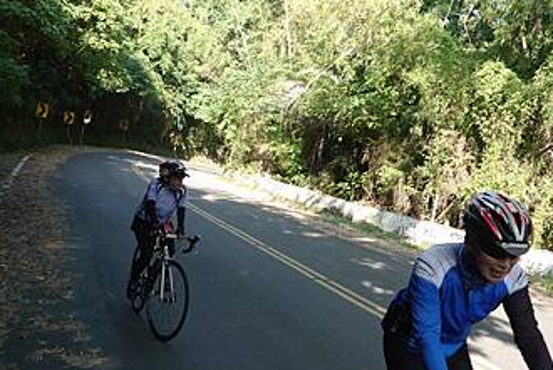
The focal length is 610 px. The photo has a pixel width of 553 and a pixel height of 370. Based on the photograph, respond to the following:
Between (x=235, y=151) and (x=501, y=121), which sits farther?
(x=235, y=151)

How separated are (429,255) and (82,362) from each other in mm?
3893

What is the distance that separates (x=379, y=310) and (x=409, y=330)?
212 inches

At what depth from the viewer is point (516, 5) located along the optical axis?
15507 millimetres

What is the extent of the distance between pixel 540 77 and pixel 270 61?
16.3 m

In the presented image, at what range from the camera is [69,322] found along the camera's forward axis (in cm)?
684

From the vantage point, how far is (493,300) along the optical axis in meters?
3.02

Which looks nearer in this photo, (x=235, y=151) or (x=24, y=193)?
(x=24, y=193)

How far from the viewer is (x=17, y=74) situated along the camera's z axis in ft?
71.7

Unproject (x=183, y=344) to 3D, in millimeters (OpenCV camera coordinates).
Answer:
(-966, 1673, 6494)

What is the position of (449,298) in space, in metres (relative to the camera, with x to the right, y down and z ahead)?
(0.89, 0.58, 3.06)

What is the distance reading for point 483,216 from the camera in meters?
2.78

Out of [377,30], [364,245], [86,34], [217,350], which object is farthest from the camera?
[86,34]

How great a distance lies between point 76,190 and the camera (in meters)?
19.1

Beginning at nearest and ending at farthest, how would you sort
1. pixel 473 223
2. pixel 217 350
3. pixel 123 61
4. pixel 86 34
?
pixel 473 223
pixel 217 350
pixel 86 34
pixel 123 61

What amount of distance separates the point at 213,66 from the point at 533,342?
177ft

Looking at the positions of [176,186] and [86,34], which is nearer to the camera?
[176,186]

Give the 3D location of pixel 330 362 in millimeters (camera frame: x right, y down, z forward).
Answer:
(559, 1812, 6182)

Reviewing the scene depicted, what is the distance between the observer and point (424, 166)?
19035 millimetres

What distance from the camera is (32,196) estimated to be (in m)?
16.7

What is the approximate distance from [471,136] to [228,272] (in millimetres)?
10170

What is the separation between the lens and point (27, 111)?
133 ft

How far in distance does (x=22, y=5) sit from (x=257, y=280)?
20.8 m
